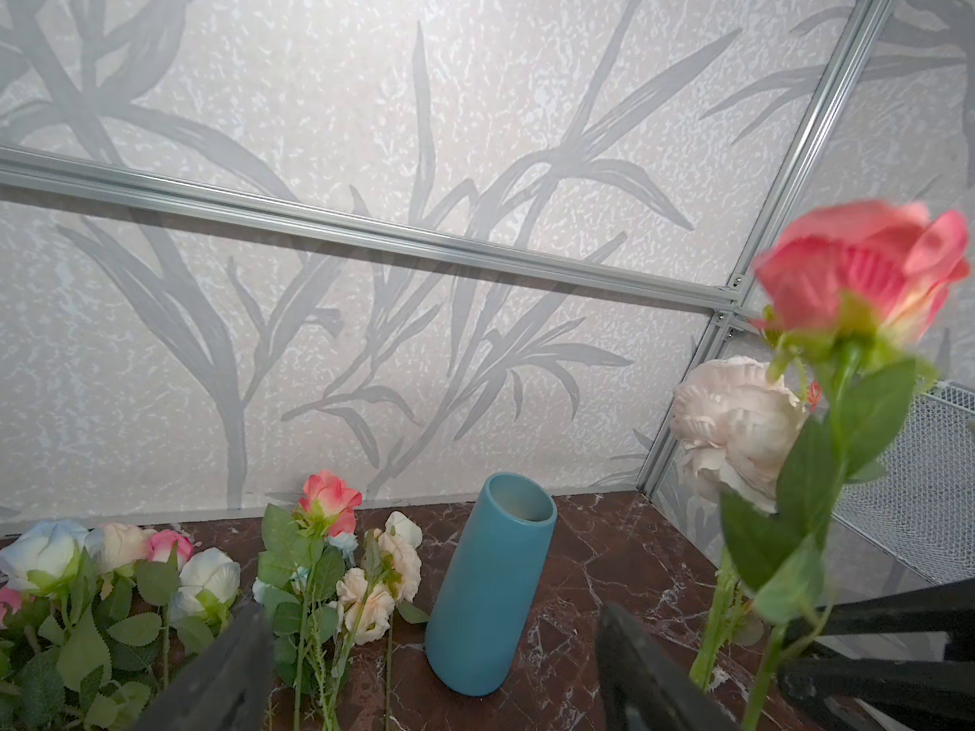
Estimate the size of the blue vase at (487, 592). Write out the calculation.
Actual span ~ 22.1 cm
Edges: (452, 688), (530, 480)
Span in pixels = sqrt((530 - 452)**2 + (688 - 480)**2) = 222 px
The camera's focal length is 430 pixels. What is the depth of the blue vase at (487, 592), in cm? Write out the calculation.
Depth = focal length * actual span / span in pixels = 430 * 22.1 / 222 = 42.8 cm
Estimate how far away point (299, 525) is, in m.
0.52
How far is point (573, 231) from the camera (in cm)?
63.8
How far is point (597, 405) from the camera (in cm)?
81.2
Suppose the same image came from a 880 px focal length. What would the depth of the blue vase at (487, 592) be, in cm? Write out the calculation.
Depth = focal length * actual span / span in pixels = 880 * 22.1 / 222 = 87.6 cm
